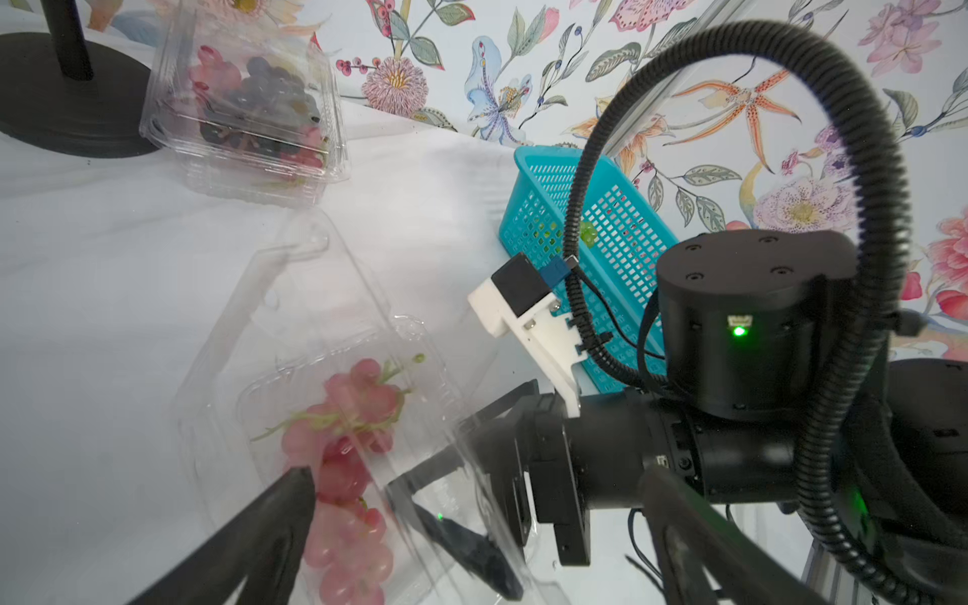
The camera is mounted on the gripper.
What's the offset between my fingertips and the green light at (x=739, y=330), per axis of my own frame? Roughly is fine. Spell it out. right: ninety-four millimetres, up: twenty-two millimetres, forward: forty-one millimetres
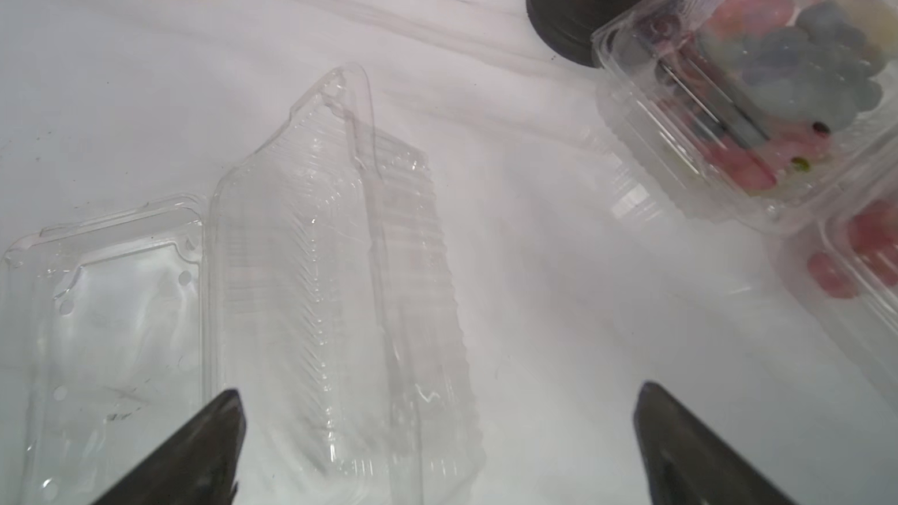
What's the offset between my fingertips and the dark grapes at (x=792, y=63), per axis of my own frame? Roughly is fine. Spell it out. right: one hundred seventy-eight millimetres, up: fifty-seven millimetres, forward: one hundred forty millimetres
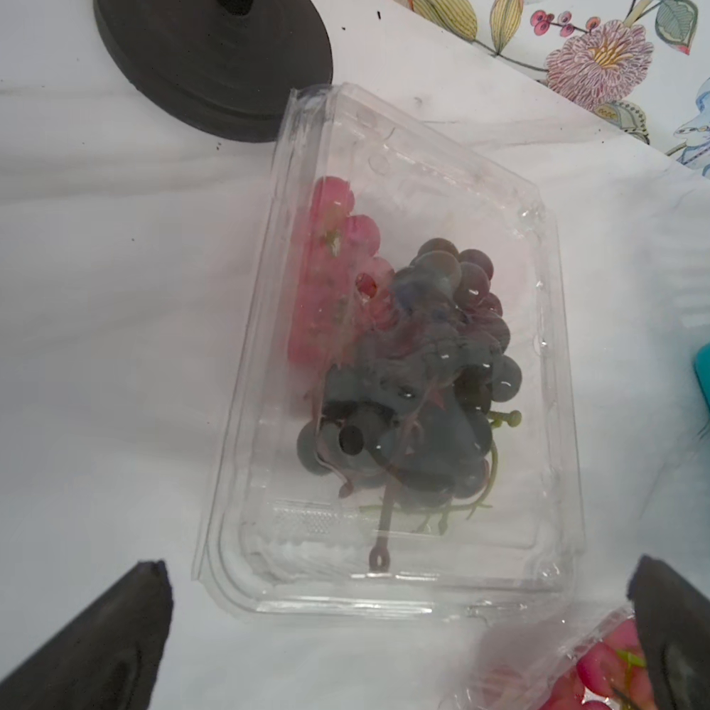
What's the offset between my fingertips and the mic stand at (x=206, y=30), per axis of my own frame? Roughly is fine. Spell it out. left: eighty-nine millimetres, up: one hundred millimetres, forward: one hundred eighty-six millimetres
